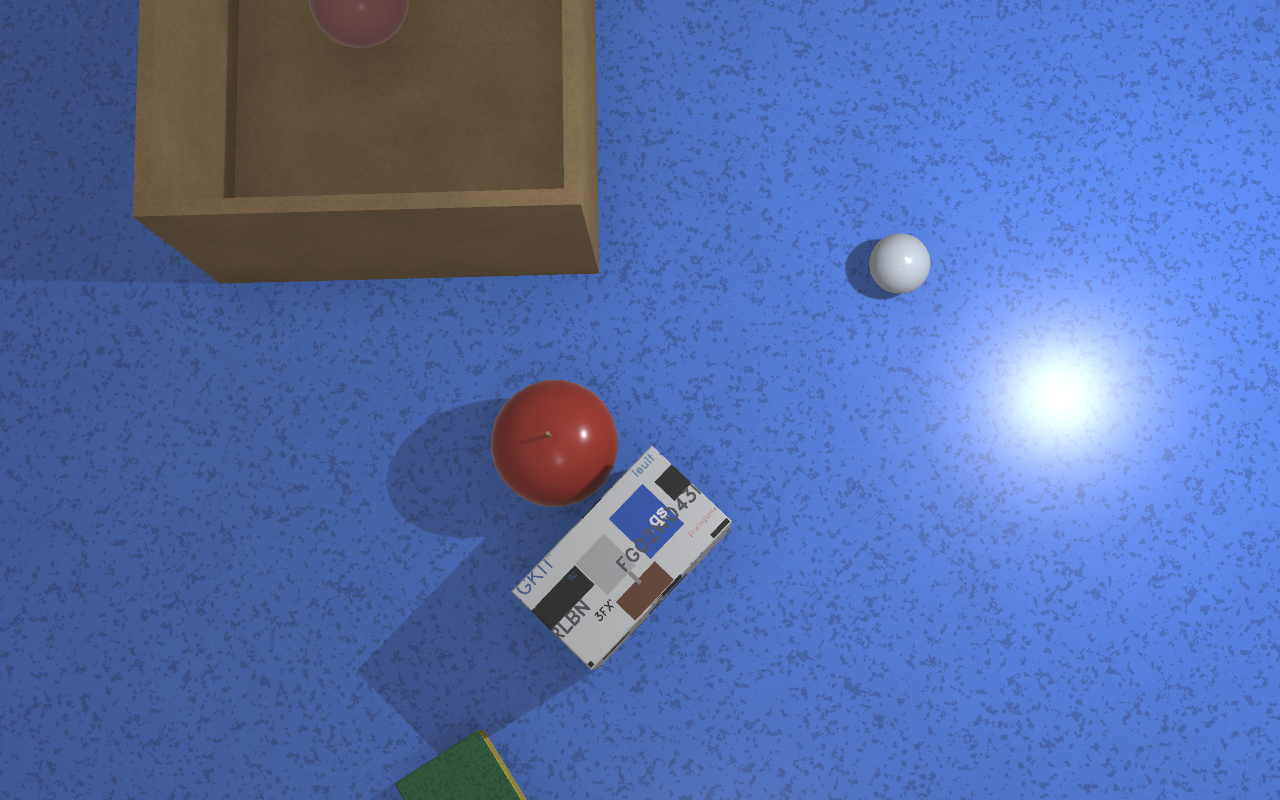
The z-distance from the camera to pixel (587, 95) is 0.994m.
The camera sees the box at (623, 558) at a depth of 0.964m.
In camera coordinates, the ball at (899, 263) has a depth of 1.030m.
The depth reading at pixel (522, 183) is 1.086m.
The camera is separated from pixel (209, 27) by 1.043m.
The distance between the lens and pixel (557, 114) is 1.093m.
